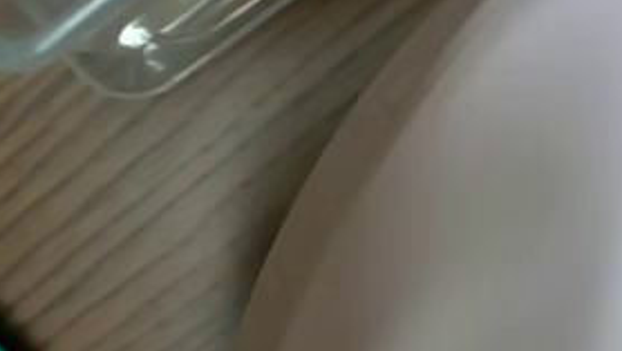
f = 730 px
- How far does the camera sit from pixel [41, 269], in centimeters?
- 24.2cm or so.
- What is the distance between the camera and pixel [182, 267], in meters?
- Roughly 0.243m.
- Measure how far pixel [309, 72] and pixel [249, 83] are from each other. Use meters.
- Just about 0.020m.
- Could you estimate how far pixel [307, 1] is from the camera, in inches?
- I'd estimate 9.4in.
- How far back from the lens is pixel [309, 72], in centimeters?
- The depth is 24.0cm.
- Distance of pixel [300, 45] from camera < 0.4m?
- Yes
